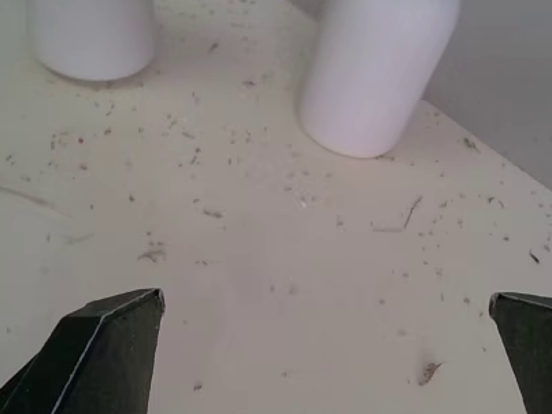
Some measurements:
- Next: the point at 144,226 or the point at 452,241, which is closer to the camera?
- The point at 144,226
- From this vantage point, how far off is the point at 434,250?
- 0.343 m
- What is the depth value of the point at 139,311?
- 0.090 m
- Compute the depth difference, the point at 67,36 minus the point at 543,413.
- 0.254 m
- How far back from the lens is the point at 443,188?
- 0.383 m
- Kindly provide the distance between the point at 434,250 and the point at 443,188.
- 0.059 m
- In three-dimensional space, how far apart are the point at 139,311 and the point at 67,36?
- 0.294 m
